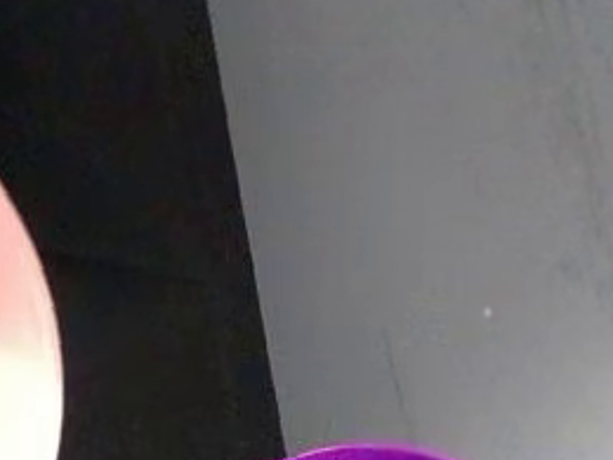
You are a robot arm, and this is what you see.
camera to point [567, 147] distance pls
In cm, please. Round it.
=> 73
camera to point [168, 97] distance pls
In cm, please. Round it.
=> 48
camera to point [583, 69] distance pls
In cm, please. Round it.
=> 73
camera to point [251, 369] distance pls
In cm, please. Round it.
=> 48
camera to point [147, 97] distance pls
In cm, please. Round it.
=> 47
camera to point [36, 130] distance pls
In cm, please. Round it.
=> 39
